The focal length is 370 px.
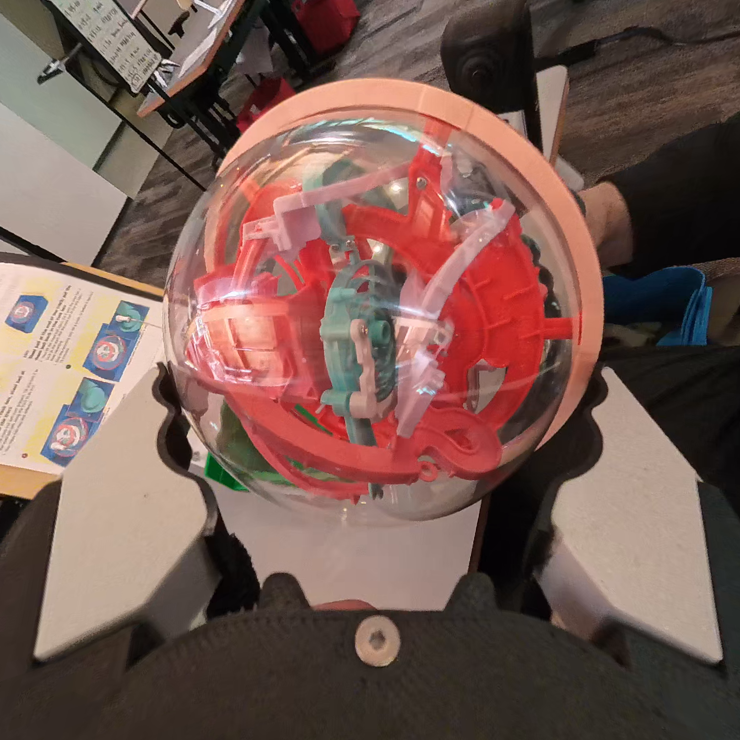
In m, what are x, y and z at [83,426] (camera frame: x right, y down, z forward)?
(-0.405, 0.081, 0.530)

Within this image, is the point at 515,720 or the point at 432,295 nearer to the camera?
the point at 515,720

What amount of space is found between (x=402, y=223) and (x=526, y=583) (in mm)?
419

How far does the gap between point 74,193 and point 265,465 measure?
5.355 m

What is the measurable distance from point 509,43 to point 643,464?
8.49 inches

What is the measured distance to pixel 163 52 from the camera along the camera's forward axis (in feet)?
9.251

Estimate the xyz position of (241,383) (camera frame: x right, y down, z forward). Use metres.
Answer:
(-0.038, 0.004, 0.112)

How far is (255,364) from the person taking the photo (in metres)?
0.111

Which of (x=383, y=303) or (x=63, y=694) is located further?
(x=383, y=303)

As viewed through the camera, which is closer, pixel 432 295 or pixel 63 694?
pixel 63 694

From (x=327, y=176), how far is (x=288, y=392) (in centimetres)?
6.5

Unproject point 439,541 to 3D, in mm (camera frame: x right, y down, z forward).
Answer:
(80, 196, 411)

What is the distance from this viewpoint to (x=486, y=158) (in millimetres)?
109

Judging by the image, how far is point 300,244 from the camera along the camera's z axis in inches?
4.37

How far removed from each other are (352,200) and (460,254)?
0.035m

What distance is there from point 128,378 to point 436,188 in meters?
0.590

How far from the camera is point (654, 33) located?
1.413 m

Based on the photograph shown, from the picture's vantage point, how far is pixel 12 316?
0.556 metres

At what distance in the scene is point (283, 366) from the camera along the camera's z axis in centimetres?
11.0

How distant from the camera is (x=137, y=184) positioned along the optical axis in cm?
467.3

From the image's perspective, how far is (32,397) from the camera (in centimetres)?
52.8
